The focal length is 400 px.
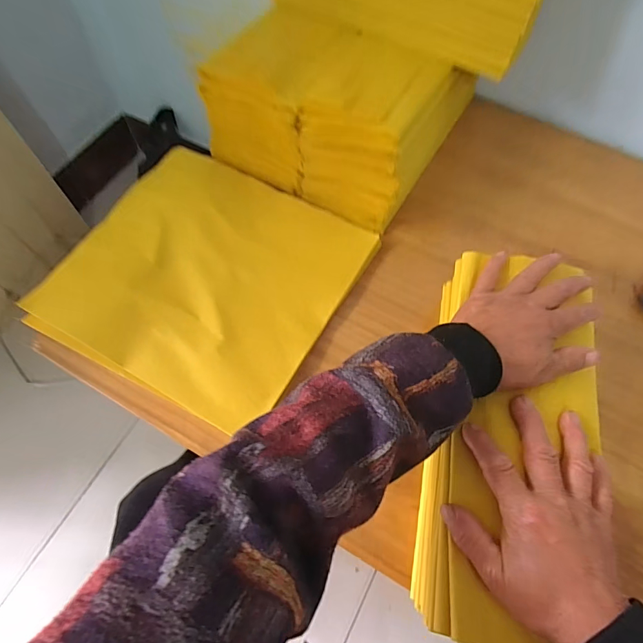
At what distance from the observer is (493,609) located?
0.259 m

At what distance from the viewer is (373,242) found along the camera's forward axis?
51.0 cm

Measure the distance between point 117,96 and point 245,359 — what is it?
1028 millimetres

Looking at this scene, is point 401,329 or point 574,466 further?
point 401,329

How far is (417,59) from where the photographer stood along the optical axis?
0.503 meters

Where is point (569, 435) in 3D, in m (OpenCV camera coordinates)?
(0.191, 0.089, 0.306)

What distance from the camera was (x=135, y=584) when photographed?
0.486ft

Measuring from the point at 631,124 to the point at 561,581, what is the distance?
3.939ft

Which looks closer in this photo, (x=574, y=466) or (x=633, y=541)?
(x=574, y=466)

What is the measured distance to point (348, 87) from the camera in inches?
18.27

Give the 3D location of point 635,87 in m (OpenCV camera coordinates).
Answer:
(0.768, -0.566, 1.064)

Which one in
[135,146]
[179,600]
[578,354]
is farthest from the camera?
[135,146]

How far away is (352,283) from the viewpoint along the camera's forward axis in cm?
48.9

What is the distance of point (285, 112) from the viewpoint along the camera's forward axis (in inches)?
18.23

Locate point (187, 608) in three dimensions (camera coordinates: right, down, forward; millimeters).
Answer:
(-51, 108, 140)

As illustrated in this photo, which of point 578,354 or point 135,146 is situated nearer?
point 578,354

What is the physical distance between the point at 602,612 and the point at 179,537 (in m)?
0.249

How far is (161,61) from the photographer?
1.155 meters

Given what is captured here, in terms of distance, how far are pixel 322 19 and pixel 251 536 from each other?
1.949 feet

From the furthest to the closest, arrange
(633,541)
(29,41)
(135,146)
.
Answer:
(135,146), (29,41), (633,541)

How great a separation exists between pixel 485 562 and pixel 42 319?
1.645ft

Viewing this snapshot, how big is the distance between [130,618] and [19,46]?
1.163m

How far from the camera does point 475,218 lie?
556 mm
